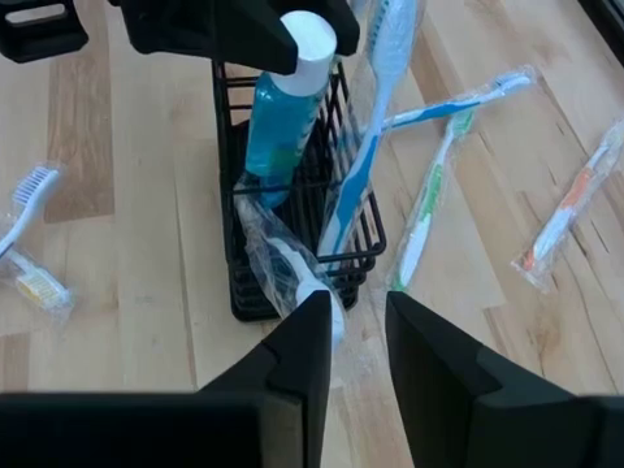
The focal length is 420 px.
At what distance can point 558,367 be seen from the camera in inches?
11.19

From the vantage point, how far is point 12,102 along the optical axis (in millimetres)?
329

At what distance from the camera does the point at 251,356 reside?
70mm

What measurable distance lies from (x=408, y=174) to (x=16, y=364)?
29.7 cm

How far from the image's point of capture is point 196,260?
0.29m

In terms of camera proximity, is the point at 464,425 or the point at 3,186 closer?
the point at 464,425

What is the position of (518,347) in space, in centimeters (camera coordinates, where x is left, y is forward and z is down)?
(-14.2, 28.7, 7.9)

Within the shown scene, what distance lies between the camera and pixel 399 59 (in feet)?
0.50

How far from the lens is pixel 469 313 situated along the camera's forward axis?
29.4 centimetres

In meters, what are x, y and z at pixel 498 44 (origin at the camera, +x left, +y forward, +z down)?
(-0.187, 0.416, -0.189)

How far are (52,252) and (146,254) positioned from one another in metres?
0.06

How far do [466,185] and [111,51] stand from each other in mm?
319

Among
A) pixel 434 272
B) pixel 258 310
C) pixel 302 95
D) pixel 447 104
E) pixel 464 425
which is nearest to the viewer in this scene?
pixel 464 425

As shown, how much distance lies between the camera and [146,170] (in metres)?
0.32

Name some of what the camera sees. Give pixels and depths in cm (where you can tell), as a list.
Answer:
- blue bottle (273, 130): 17.9 cm
- wrapped toothbrush (286, 267)

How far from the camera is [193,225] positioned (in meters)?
0.30

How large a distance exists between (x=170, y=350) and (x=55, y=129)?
7.71 inches

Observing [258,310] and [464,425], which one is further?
[258,310]
